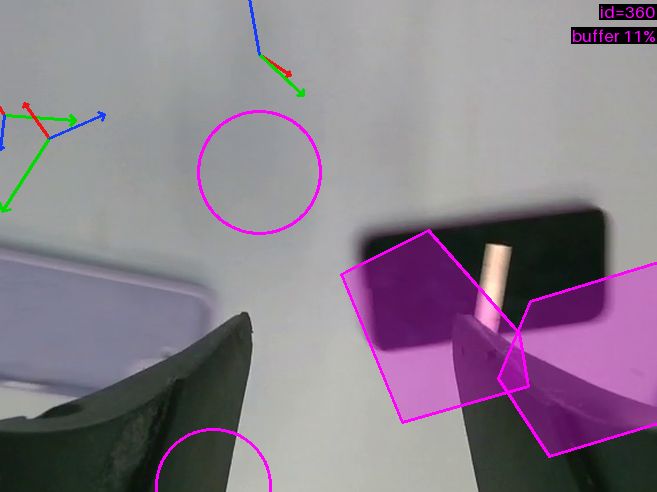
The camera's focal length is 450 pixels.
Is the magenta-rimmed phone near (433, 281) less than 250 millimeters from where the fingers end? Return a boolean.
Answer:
true
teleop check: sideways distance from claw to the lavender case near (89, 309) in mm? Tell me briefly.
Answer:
Maybe 146 millimeters to the left.
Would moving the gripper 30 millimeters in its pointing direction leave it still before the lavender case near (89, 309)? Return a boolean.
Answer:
true
